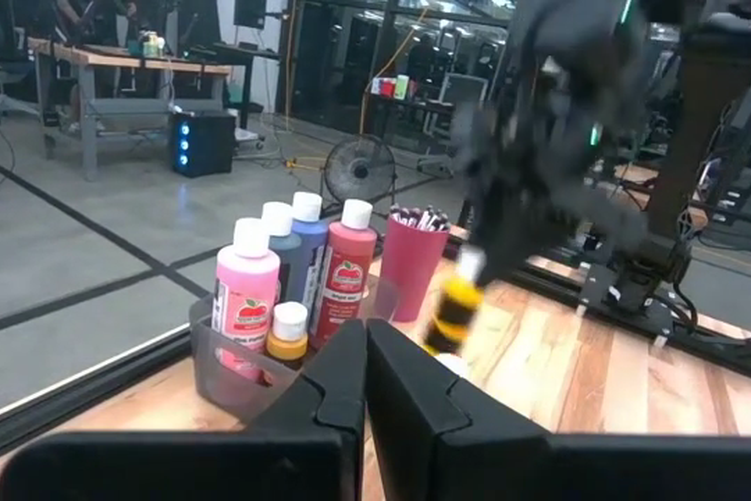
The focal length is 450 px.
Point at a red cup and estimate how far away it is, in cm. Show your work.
Position in the image: (413, 262)
Edge pixels: (381, 266), (431, 278)
Size in the image = √((431 − 381)² + (278 − 266)²) = 51 px
Actual size ≈ 6.3 cm
Distance from the camera = focal length × actual size / size in the image = 450 × 6.3 / 51 = 55.6 cm
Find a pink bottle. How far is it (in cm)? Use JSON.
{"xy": [248, 295], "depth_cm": 34.1}
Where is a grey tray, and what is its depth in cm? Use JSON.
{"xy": [231, 373], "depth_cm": 36.7}
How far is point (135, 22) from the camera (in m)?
3.30
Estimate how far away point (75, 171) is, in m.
3.27
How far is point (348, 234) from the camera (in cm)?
43.9
